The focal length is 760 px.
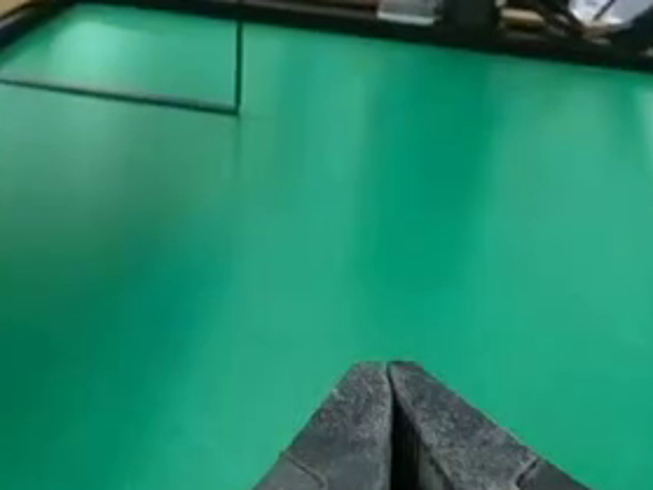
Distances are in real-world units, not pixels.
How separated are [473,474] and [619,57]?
709 mm

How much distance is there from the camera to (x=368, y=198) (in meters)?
0.44

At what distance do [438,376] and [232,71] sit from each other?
36.6 centimetres

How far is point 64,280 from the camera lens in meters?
0.35

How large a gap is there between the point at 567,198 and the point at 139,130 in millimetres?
275

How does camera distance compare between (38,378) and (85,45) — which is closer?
(38,378)

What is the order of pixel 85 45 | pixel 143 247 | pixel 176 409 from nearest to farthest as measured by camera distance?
pixel 176 409
pixel 143 247
pixel 85 45

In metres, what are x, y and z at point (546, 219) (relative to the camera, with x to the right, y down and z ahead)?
(0.126, -0.015, 0.439)

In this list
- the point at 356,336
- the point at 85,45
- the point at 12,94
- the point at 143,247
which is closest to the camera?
the point at 356,336

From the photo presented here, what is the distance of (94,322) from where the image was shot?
12.79 inches

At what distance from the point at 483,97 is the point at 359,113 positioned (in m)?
0.11

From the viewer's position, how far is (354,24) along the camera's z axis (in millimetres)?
715

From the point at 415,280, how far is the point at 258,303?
0.08 m

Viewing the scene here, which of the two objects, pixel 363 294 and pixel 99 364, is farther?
pixel 363 294

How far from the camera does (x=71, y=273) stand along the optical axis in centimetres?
35.4

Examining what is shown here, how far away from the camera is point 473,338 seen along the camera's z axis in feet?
1.11

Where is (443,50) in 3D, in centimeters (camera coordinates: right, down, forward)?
(10.6, -17.6, 69.7)

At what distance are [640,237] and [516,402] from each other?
173 mm

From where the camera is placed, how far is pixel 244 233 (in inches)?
15.69

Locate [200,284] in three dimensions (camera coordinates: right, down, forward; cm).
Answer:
(-6.0, 1.9, 35.5)

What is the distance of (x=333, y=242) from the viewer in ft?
1.31

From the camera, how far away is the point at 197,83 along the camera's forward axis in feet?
1.89

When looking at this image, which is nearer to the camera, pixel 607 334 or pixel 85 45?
pixel 607 334
